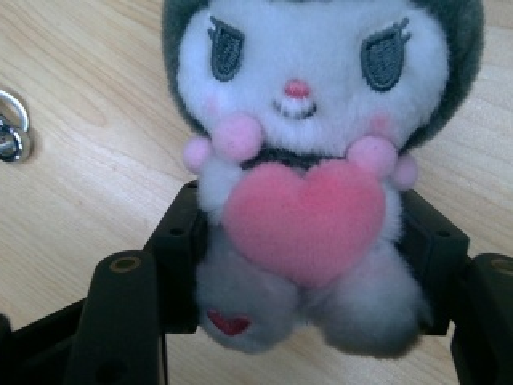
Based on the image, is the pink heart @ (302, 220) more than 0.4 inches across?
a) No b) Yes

b) Yes

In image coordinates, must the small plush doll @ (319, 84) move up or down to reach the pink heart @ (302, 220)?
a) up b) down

b) down

